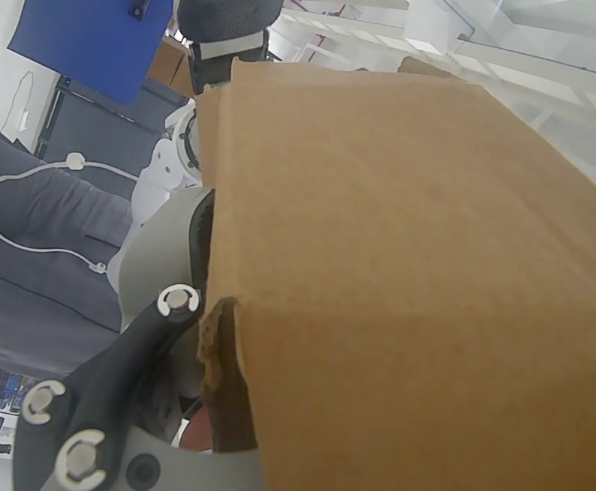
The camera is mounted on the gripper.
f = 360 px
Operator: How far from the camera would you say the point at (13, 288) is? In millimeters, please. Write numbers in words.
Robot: Five hundred eighty-six millimetres
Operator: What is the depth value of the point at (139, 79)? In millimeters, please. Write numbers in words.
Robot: Five hundred thirty-four millimetres
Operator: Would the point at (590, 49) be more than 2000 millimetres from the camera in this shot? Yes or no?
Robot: Yes
